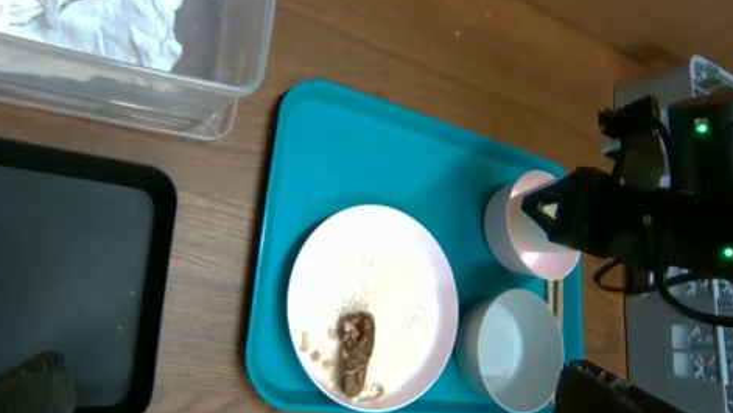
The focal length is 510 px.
(1) So how far away from us is point (x=643, y=155) in this picture? A rough figure will do. Use a full sentence.
Solution: The z-distance from the camera to point (x=643, y=155) is 0.43 metres.
(2) Please estimate how far point (x=529, y=256) lies from point (x=606, y=42). A rough figure will do. Use a full sentence.
Solution: The real-world distance between point (x=529, y=256) and point (x=606, y=42) is approximately 0.43 metres.
(3) how far apart point (x=21, y=86) and point (x=245, y=215)
A rough figure will do. Use a full sentence.
Solution: The straight-line distance between point (x=21, y=86) and point (x=245, y=215) is 0.20 metres.
(4) What depth would a depth sensor at the camera report for point (x=606, y=42)? A rough figure will do. Use a full sentence.
Solution: From the lens, point (x=606, y=42) is about 0.79 metres away.
(5) Which is nearest the camera out of point (x=245, y=215) and point (x=21, y=86)? Use a full sentence.
Solution: The nearer to the camera, of point (x=245, y=215) and point (x=21, y=86), is point (x=21, y=86).
(6) What depth would a depth sensor at the camera report for point (x=184, y=248)? A rough figure will do. Use a full sentence.
Solution: Seen from the camera, point (x=184, y=248) lies at a depth of 0.41 metres.
